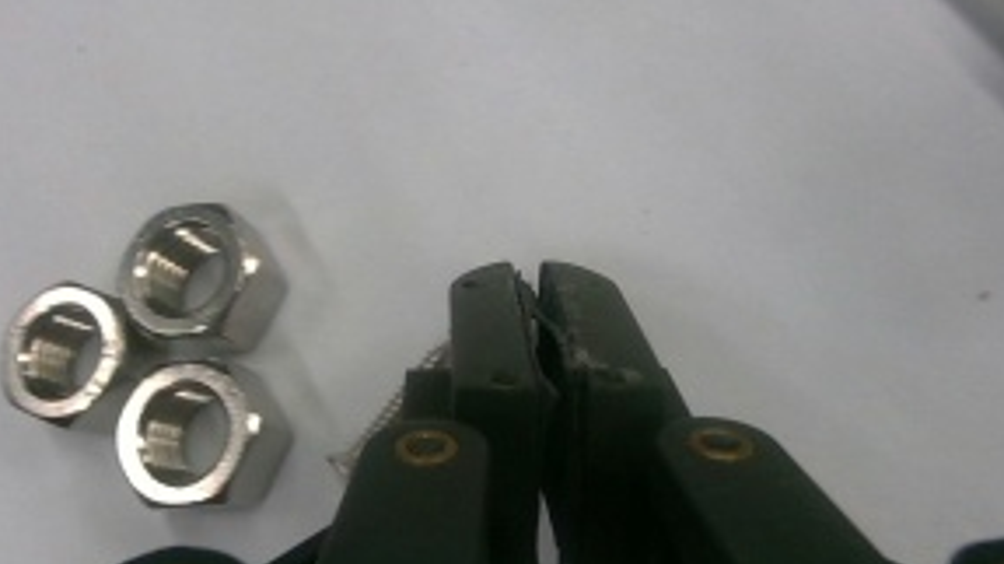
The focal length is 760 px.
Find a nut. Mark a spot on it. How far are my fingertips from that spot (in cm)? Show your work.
Where the fingertips would meet: at (531, 390), depth ≈ 11.2 cm
Nut: at (190, 394), depth ≈ 11.0 cm
Ahead = object depth − fingertip depth = 11.0 − 11.2 = -0.2 cm
Right of the fingertips ≈ -4.9 cm
Down from the fingertips ≈ 0.0 cm
Total distance = √(ahead² + right² + down²) = √((-0.2)² + (-4.9)² + 0.0²) = 4.9 cm
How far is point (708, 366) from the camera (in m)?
0.104
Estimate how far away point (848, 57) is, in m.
0.110
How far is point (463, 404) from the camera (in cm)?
7.7
